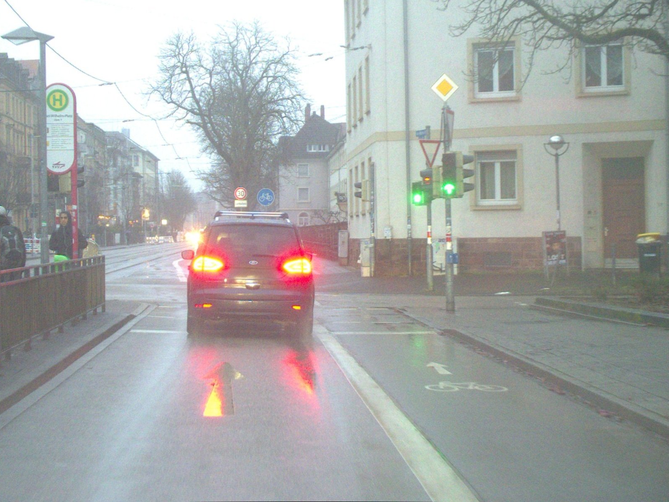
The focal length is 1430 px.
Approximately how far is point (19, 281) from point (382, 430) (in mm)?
5709

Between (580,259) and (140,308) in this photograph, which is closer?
(140,308)

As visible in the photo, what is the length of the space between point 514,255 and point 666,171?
473 centimetres

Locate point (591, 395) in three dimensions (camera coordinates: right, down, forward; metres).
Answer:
(2.39, 1.33, 13.36)

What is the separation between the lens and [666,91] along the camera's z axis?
3825 centimetres

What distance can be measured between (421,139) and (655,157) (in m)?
6.49

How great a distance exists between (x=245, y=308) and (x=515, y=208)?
21.2m

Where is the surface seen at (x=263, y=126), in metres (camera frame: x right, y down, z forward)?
(-3.52, -6.10, 70.75)

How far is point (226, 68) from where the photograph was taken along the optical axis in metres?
78.0

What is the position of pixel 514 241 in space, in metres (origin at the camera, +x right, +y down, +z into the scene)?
(5.00, -0.27, 39.99)

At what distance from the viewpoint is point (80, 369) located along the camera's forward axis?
51.3 ft

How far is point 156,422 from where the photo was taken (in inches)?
446

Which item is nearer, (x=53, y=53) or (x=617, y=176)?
(x=53, y=53)

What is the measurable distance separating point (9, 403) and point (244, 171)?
56.6m

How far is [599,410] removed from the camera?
40.8 ft

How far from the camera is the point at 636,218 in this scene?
39.4 meters

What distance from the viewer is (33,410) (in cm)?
1183

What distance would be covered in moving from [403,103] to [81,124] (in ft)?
65.9

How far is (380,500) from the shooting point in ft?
26.0

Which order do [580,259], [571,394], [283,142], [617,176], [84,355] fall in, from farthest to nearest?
[283,142]
[617,176]
[580,259]
[84,355]
[571,394]

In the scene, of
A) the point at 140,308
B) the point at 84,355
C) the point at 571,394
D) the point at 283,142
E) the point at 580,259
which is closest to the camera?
the point at 571,394

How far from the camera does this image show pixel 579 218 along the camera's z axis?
39318mm

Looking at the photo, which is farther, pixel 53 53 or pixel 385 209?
pixel 385 209
